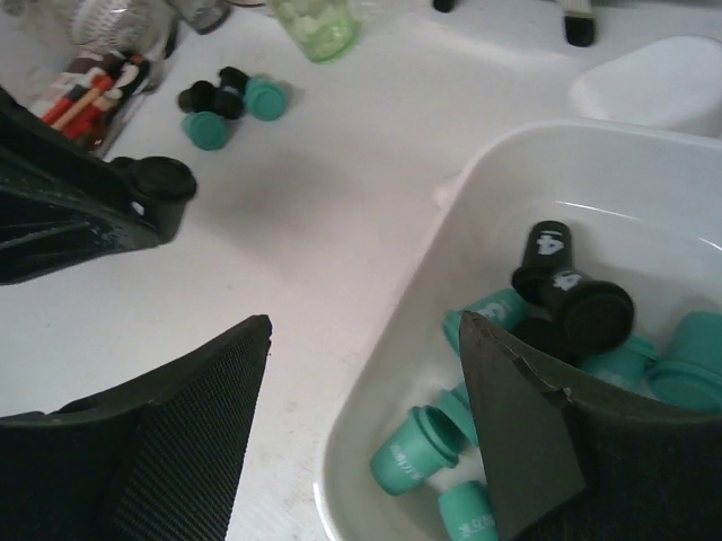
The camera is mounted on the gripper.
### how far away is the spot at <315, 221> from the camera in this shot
352 mm

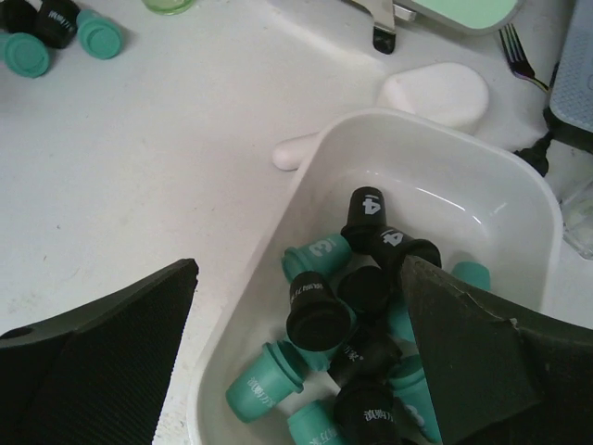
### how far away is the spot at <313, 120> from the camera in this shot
322 mm

